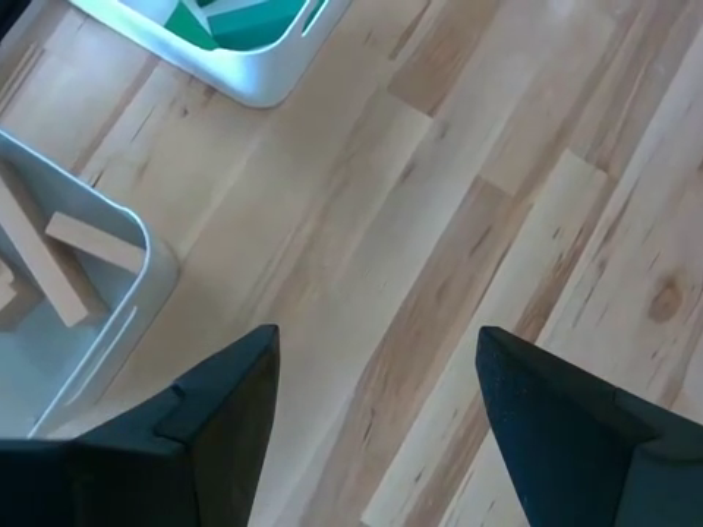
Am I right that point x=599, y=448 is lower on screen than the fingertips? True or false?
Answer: True.
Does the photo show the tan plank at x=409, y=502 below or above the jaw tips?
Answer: Below.
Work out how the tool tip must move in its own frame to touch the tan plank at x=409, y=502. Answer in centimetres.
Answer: 3.1 centimetres right / 18.2 centimetres down / 13.0 centimetres forward.
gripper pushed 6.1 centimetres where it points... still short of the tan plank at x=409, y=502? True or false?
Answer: True.
